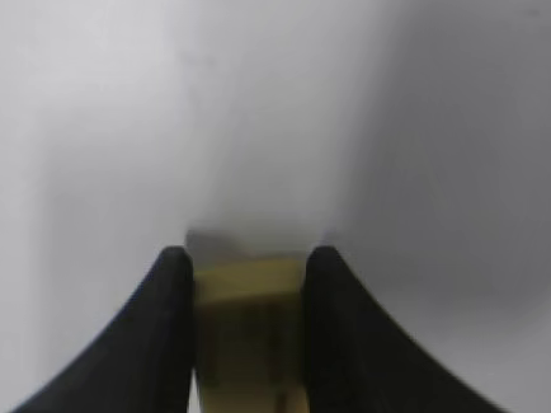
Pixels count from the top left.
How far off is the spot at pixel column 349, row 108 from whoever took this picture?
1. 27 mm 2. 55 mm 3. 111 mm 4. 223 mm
3
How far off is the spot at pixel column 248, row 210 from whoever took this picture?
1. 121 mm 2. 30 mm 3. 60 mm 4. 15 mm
1
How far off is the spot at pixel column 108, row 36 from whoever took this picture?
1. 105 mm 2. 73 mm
1
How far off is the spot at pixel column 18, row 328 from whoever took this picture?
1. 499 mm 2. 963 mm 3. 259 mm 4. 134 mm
4
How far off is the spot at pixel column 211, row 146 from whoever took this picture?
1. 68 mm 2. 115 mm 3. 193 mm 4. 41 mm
2
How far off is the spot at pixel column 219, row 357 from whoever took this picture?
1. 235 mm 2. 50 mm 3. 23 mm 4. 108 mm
4
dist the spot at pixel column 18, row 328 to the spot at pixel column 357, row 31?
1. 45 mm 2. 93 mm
2
